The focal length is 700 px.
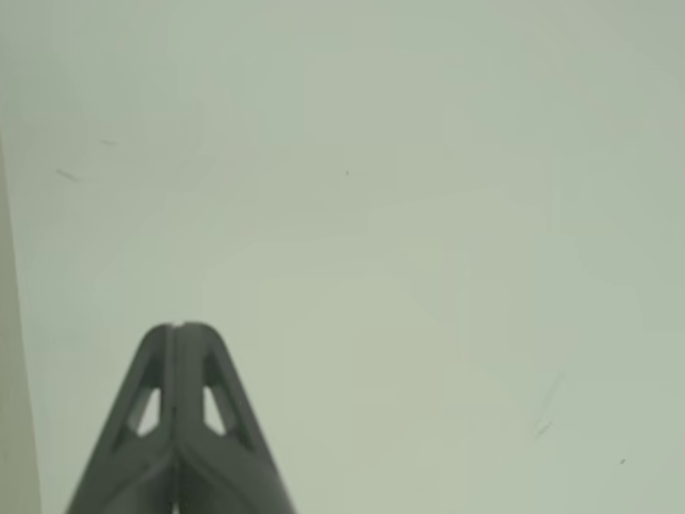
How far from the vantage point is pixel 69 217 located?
22.21 inches

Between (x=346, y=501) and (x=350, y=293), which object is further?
(x=346, y=501)

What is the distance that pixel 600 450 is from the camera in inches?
29.88

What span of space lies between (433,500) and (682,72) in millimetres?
475

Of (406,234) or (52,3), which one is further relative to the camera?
(406,234)

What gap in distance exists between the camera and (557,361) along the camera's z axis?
0.694 metres

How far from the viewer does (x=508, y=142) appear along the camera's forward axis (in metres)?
0.573

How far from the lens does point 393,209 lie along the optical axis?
59.3cm

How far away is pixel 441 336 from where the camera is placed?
668 millimetres

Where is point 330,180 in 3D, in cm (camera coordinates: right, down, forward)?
(-1.2, -6.1, 57.3)

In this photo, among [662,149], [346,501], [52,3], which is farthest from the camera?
[346,501]

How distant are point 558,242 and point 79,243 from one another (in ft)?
1.317

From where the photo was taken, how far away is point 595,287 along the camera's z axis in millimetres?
654

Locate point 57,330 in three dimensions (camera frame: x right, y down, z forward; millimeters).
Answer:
(-271, 71, 627)

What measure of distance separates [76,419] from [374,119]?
432 millimetres

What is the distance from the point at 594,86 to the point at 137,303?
40.3 centimetres

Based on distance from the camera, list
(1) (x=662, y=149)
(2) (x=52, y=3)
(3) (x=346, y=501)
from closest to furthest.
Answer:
(2) (x=52, y=3)
(1) (x=662, y=149)
(3) (x=346, y=501)

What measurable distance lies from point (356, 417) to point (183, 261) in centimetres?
24.6

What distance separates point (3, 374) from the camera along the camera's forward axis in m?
0.317

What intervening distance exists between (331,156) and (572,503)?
0.479 metres

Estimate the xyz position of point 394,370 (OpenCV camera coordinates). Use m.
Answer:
(0.045, 0.108, 0.686)

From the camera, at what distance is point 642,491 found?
0.793 m

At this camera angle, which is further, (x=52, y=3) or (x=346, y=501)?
(x=346, y=501)
